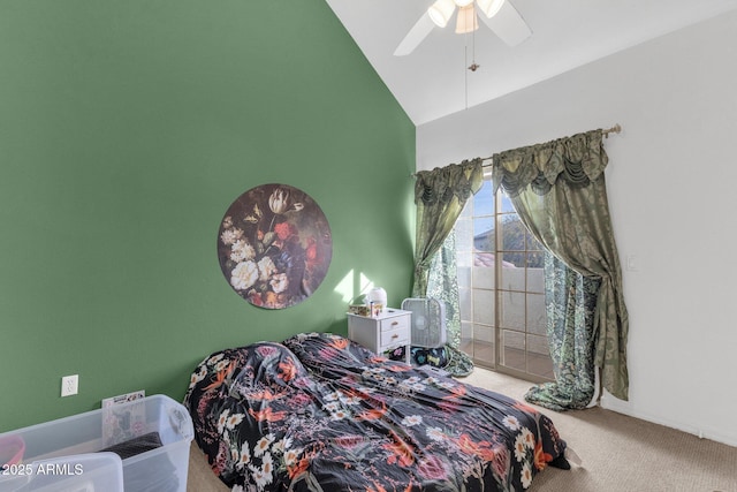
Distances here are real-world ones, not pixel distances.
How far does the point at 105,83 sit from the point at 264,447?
236 centimetres

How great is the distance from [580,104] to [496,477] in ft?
9.36

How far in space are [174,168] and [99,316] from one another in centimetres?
106

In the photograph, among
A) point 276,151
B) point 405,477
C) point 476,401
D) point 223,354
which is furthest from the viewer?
point 276,151

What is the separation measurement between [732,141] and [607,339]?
60.9 inches

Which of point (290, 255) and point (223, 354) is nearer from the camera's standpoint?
point (223, 354)

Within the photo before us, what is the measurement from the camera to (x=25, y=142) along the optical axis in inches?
73.9

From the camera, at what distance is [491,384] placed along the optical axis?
3.18 m

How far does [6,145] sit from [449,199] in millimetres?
3392

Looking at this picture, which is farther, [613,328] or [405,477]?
[613,328]

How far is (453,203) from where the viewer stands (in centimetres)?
363

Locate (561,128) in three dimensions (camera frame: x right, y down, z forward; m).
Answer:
(1.68, -1.02, 2.92)

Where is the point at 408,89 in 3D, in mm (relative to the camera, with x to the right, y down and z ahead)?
(442, -1743, 3738)

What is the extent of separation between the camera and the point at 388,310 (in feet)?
11.1

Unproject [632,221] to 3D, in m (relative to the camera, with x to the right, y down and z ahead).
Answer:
(2.02, -0.18, 2.56)

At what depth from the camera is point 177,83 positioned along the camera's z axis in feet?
7.86

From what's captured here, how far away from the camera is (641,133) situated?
251cm

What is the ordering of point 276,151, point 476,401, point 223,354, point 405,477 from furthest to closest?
1. point 276,151
2. point 223,354
3. point 476,401
4. point 405,477

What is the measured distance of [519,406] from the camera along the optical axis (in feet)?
6.24

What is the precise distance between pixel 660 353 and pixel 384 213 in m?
2.60

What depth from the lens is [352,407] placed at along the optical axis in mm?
1908

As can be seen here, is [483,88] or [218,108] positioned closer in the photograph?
[218,108]

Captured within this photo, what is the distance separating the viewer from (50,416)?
193 centimetres
